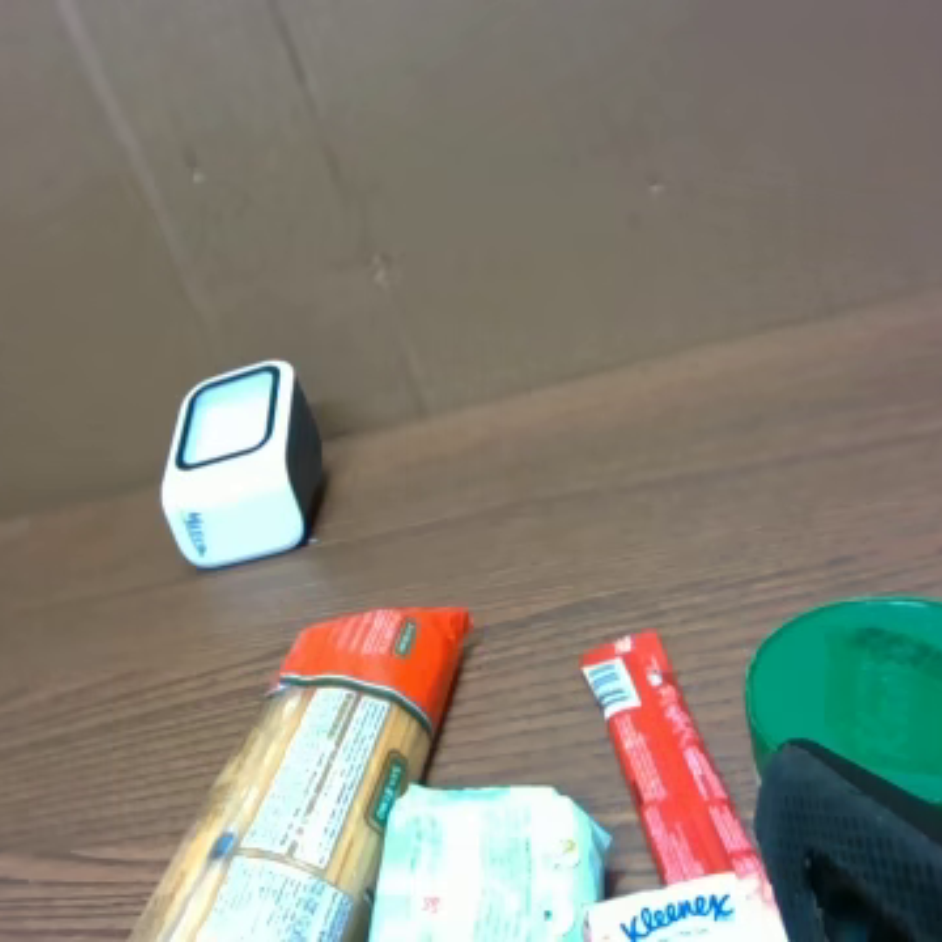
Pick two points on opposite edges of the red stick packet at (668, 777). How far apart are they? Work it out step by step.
Actual size ≈ 2.9 cm
Opposite edges: (634, 793), (710, 759)
Apparent size = √((710 - 634)² + (793 - 759)²) = 83 px
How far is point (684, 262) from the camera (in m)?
0.553
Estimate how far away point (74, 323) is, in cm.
68.8
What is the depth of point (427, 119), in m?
0.546
